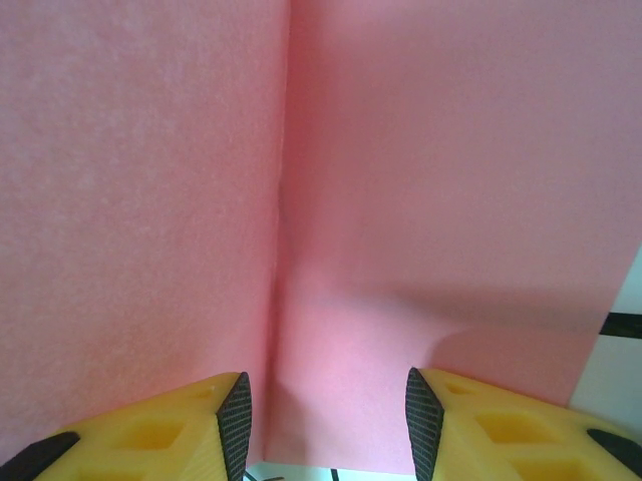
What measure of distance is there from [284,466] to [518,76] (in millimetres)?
143

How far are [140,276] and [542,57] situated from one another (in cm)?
8.0

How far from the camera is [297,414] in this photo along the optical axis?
0.423 ft

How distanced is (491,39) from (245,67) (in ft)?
0.165

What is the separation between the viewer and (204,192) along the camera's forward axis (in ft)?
0.280

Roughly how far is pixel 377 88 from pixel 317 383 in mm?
85

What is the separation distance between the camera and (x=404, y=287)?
9.4 cm

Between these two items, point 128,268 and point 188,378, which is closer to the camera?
point 128,268

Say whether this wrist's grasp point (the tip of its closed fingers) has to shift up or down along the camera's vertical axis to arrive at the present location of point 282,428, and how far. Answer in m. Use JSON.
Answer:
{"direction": "down", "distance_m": 0.028}

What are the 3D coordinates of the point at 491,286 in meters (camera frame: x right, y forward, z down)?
(0.034, 0.078, 0.008)

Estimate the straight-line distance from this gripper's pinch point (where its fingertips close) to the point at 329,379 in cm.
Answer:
2.6

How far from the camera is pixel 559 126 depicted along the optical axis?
6.6 cm

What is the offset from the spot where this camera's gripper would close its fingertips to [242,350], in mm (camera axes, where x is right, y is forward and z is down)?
(-24, 19, -4)

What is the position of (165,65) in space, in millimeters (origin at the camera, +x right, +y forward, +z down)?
(-27, 68, -31)

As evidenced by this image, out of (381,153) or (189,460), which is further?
(381,153)

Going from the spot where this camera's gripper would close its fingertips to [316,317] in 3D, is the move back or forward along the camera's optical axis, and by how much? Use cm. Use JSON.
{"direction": "forward", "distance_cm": 2.2}

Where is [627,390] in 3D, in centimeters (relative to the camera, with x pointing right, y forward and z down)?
(5.0, 6.4, 2.4)

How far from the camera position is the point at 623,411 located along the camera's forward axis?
65 mm

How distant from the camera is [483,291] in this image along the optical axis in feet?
0.261

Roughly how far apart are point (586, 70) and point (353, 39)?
4.7 cm

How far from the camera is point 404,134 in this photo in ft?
0.281

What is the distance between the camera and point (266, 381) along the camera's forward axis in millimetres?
132

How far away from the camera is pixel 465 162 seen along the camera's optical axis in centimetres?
7.8

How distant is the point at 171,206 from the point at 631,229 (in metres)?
0.079

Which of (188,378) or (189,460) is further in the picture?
(188,378)
